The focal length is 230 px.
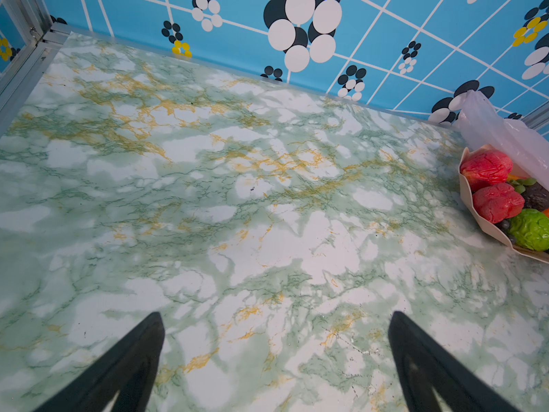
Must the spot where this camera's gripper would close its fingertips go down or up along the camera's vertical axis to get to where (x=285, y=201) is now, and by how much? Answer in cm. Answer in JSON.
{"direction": "up", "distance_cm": 5.3}

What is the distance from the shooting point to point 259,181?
0.369m

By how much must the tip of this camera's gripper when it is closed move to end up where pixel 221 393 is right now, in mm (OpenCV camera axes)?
(-54, 134, 152)

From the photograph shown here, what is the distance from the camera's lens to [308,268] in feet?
1.093

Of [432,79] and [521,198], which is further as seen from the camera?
[432,79]

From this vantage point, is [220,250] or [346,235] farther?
[346,235]

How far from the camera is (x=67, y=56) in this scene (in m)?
0.356

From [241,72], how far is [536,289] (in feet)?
2.338

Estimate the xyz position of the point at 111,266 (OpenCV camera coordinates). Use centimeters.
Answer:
(-18.3, 6.3, 26.3)

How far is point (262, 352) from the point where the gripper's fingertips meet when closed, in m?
0.209

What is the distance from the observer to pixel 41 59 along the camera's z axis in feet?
1.145

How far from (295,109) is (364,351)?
0.401 meters

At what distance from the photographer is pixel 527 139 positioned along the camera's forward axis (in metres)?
0.492

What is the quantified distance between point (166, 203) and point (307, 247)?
207 mm

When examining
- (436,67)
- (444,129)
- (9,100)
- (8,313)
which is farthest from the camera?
(444,129)

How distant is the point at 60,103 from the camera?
322mm

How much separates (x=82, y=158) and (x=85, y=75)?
0.494ft

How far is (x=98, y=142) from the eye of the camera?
31.5cm

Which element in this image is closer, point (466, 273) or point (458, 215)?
point (466, 273)

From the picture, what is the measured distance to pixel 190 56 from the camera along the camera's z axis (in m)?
0.466

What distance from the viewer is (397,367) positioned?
92mm

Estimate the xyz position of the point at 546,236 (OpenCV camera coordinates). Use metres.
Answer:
(0.478, 0.051, 0.406)

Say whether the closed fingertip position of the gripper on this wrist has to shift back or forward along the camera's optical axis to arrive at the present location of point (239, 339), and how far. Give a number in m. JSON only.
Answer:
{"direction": "forward", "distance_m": 0.176}

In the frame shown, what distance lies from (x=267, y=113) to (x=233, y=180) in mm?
161

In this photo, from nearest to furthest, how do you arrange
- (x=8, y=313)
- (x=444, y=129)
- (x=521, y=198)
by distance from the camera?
(x=8, y=313) → (x=521, y=198) → (x=444, y=129)

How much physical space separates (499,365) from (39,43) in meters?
0.872

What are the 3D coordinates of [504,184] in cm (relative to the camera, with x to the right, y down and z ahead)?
(41.7, -3.6, 41.4)
